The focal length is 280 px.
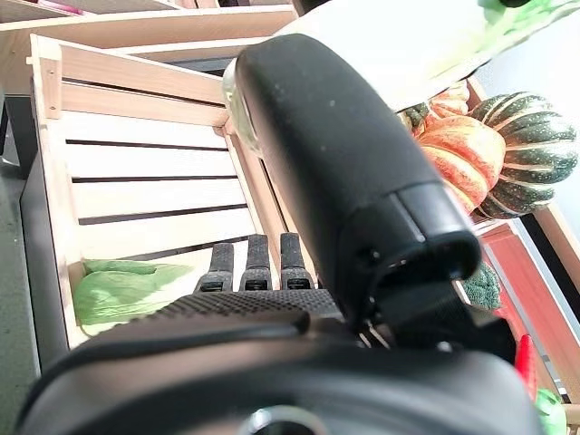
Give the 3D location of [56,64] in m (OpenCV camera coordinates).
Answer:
(-0.292, -0.188, 0.348)

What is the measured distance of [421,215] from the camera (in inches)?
2.05

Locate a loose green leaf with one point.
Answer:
(127, 290)

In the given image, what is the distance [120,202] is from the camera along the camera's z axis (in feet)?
1.293

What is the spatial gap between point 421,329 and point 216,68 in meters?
0.530

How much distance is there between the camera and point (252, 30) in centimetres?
50.2

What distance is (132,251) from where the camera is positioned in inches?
14.77

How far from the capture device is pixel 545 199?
44.8cm

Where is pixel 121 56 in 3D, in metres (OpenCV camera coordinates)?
(-0.239, -0.226, 0.401)

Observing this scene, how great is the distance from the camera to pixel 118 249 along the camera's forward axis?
0.366m

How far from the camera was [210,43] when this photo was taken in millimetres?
472

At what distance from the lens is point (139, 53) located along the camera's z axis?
1.354 ft
